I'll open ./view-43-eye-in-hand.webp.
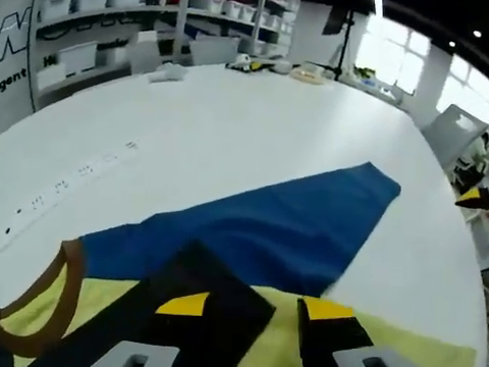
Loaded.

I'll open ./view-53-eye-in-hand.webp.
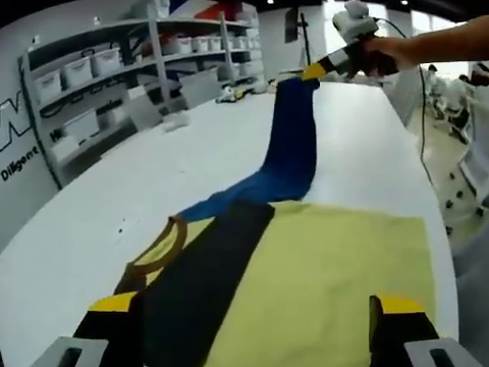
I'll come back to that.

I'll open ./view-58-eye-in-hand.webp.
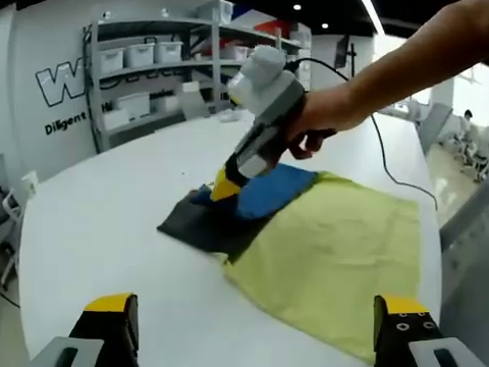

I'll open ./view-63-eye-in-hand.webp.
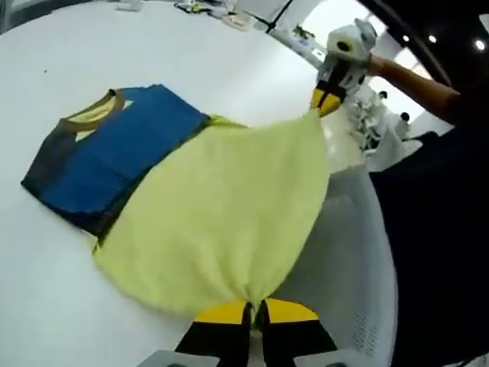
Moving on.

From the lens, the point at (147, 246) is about 0.222 m away.
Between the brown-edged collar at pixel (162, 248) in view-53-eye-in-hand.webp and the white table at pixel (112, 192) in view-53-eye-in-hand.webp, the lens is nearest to the brown-edged collar.
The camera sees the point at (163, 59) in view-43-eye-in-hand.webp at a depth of 1.827 m.
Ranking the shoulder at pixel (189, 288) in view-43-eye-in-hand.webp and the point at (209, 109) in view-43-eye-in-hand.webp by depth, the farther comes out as the point at (209, 109) in view-43-eye-in-hand.webp.
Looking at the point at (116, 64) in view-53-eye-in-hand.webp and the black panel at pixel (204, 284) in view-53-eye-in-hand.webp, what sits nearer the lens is the black panel at pixel (204, 284) in view-53-eye-in-hand.webp.
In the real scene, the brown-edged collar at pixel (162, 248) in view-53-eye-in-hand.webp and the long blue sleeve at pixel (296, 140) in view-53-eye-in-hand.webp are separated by 0.305 m, point to point.
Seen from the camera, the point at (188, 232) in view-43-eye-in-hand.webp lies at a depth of 0.186 m.
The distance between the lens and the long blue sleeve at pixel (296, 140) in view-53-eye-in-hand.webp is 0.398 m.
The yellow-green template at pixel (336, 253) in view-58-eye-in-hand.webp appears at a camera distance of 0.273 m.
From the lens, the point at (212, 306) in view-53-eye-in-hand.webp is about 0.229 m away.
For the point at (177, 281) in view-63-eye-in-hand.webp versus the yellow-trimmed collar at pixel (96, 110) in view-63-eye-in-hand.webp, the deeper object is the yellow-trimmed collar at pixel (96, 110) in view-63-eye-in-hand.webp.
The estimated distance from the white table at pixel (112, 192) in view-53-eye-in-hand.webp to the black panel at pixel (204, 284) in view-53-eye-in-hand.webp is 0.449 m.
